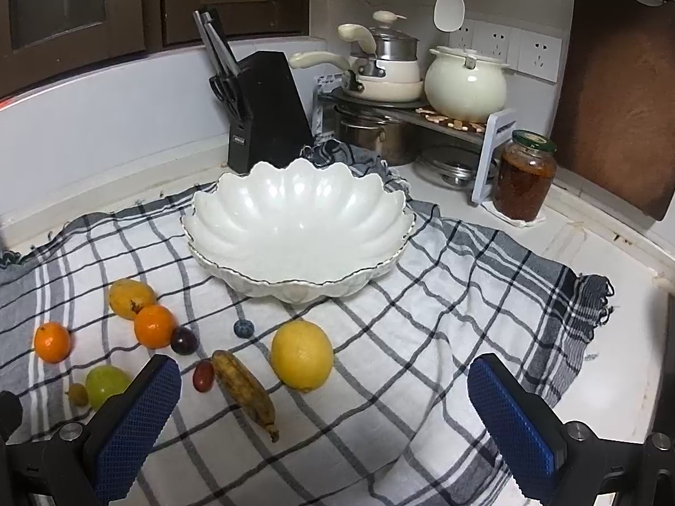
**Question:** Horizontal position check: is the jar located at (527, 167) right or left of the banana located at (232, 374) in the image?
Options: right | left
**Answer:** right

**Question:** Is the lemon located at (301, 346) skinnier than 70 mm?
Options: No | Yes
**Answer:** Yes

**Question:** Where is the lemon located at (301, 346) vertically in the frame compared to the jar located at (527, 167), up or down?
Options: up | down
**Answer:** down

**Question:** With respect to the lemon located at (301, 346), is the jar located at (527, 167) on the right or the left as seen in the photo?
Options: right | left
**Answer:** right

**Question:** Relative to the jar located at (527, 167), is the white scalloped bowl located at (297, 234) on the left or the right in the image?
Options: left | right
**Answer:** left

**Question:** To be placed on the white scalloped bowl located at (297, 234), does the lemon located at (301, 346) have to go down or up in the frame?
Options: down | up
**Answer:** up

